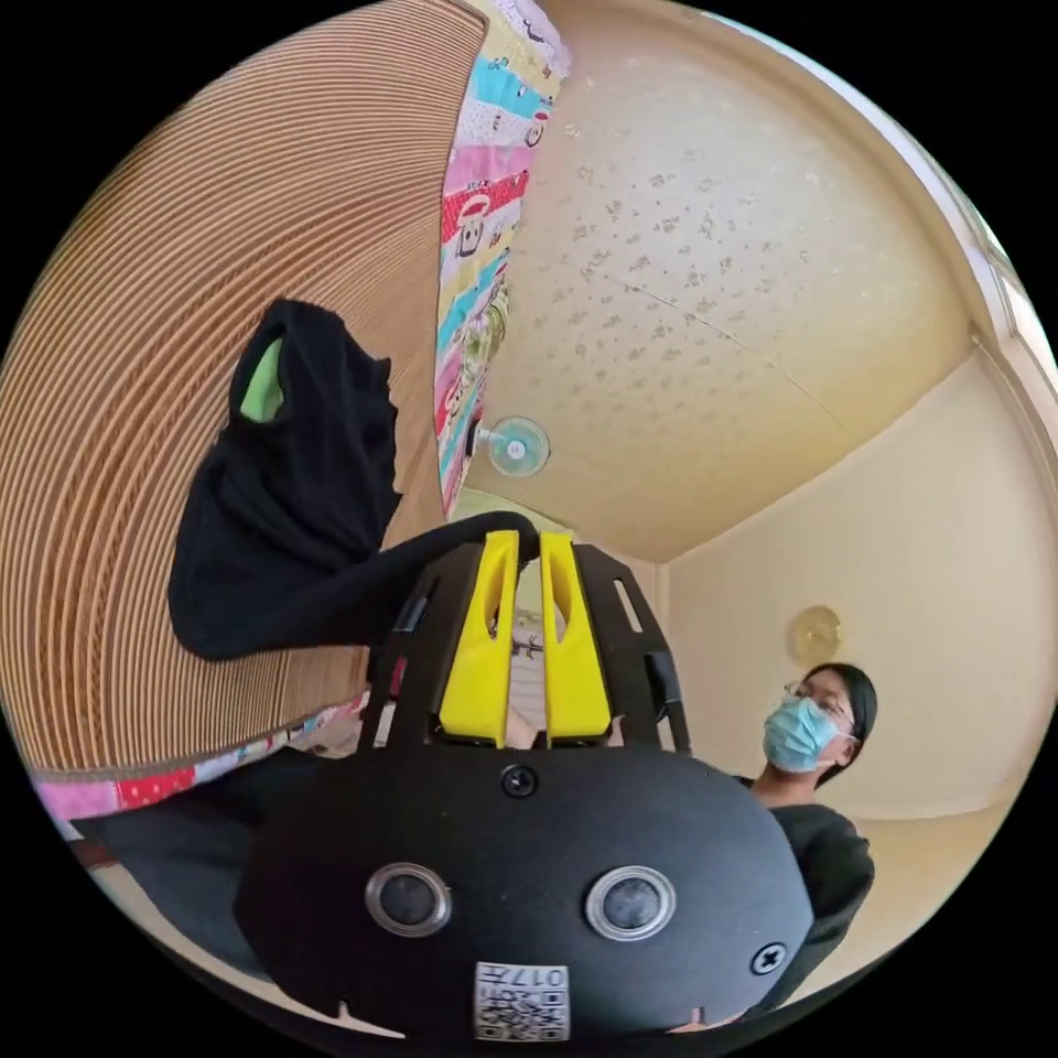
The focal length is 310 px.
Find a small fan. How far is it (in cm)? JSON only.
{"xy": [516, 446], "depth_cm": 171.9}
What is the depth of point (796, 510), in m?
1.87
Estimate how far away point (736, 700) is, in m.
1.96
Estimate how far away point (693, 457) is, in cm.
191.1
